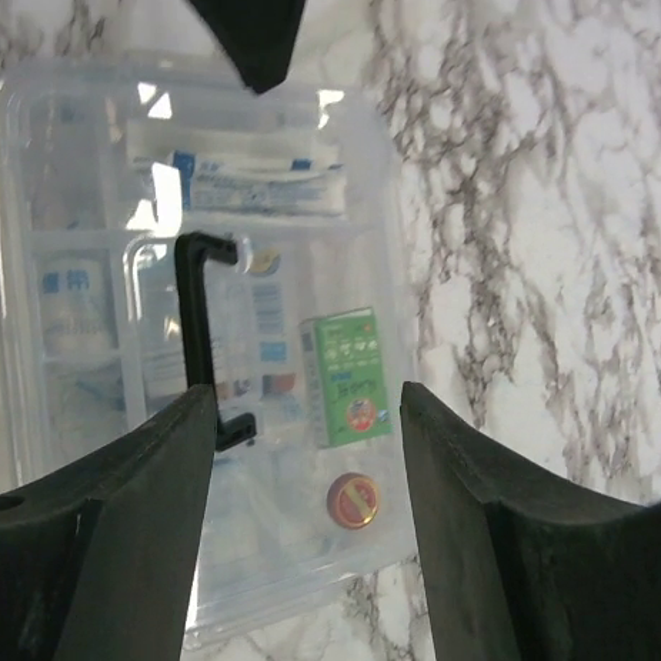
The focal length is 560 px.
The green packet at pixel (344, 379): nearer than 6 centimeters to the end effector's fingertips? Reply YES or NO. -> NO
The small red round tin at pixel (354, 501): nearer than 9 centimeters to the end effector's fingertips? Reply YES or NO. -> NO
